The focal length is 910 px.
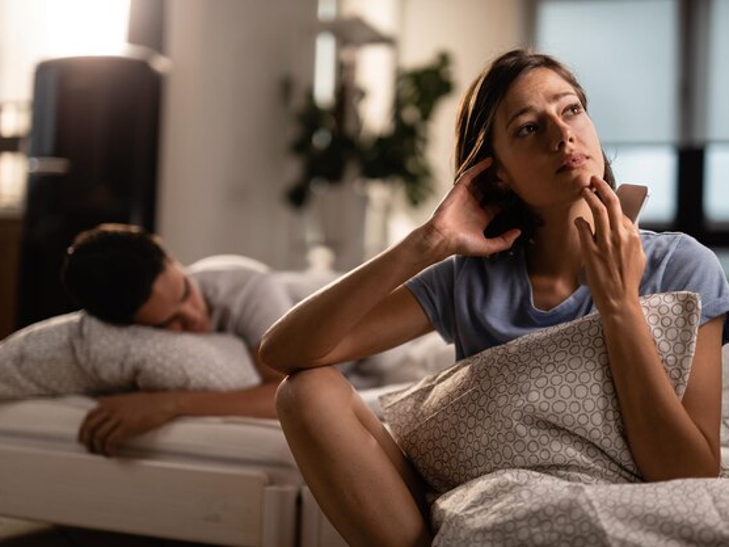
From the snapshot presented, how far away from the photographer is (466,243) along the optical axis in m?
1.32

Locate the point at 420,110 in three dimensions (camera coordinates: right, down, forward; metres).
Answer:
(0.30, -0.87, 4.84)

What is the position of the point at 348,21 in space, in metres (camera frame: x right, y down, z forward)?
(-0.09, -1.34, 4.83)

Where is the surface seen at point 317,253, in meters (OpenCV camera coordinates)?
(-0.25, -0.10, 4.80)

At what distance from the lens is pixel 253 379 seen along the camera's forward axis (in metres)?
1.94

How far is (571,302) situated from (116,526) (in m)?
0.99

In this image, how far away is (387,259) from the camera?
127 centimetres

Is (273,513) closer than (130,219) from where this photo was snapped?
Yes

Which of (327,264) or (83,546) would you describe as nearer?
(83,546)

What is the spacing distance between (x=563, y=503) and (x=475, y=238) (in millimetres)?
430

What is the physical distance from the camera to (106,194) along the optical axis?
3.36 metres

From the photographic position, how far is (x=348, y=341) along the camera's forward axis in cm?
133

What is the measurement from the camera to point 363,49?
541cm

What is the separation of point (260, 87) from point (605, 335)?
3797 millimetres

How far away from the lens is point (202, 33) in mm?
4077

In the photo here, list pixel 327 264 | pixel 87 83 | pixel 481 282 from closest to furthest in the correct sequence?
pixel 481 282, pixel 87 83, pixel 327 264

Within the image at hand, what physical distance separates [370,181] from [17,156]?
175 cm

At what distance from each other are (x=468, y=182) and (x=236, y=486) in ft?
2.31

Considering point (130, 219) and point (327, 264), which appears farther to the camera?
point (327, 264)

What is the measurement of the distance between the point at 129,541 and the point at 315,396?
106cm

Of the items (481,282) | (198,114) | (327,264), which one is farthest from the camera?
(327,264)

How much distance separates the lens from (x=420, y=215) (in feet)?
18.5

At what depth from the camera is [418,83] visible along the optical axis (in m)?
4.84
